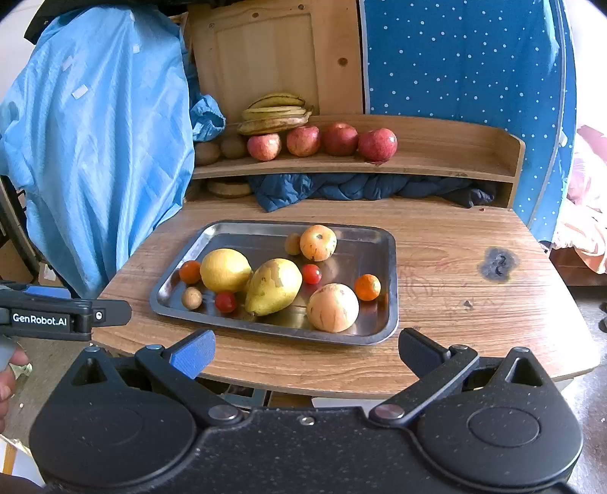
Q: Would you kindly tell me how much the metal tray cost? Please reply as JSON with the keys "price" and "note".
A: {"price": null, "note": "The photo does not show what the tray cost, so I can't tell."}
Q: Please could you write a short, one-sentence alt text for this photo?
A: A robotic gripper faces a wooden table holding a metal tray of assorted fruit, with more fruit on a shelf behind it.
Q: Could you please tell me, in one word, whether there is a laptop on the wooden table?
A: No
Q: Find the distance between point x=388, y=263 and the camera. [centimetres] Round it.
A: 35 centimetres.
